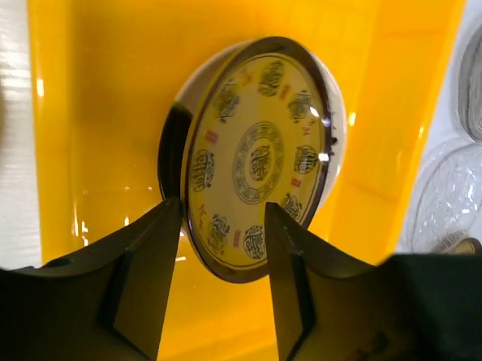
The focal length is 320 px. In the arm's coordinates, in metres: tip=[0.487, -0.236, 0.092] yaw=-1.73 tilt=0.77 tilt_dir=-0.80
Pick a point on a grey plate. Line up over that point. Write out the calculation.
Grey plate: pixel (481, 63)
Going straight down, the gripper lands at: (196, 188)
Gap right in the image ≈ 0.350 m
Gap up in the image ≈ 0.073 m
Image right, in the arm's axes = (cos(yaw), sin(yaw)) = (cos(-1.73), sin(-1.73)) = (-0.159, -0.987)
Image up, in the arm's axes = (-sin(yaw), cos(yaw)) = (0.987, -0.159)
Move = gap right × image right + gap up × image up = 0.350 × (-0.159, -0.987) + 0.073 × (0.987, -0.159) = (0.016, -0.357) m
Goal = tip + move = (0.487, -0.236) + (0.016, -0.357) = (0.503, -0.593) m
Length of the move = √(0.016² + (-0.357)²) = 0.357 m
Lined up before moving (within 0.02 m)? 0.357 ≥ 0.02, so no
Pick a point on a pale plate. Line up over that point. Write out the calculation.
Pale plate: pixel (341, 111)
Going straight down, the gripper lands at: (196, 188)
Gap right in the image ≈ 0.123 m
Gap up in the image ≈ 0.034 m
Image right, in the arm's axes = (cos(yaw), sin(yaw)) = (cos(-1.73), sin(-1.73)) = (-0.159, -0.987)
Image up, in the arm's axes = (-sin(yaw), cos(yaw)) = (0.987, -0.159)
Move = gap right × image right + gap up × image up = 0.123 × (-0.159, -0.987) + 0.034 × (0.987, -0.159) = (0.014, -0.127) m
Goal = tip + move = (0.487, -0.236) + (0.014, -0.127) = (0.501, -0.363) m
Length of the move = √(0.014² + (-0.127)²) = 0.128 m
Lined up before moving (within 0.02 m)? 0.128 ≥ 0.02, so no
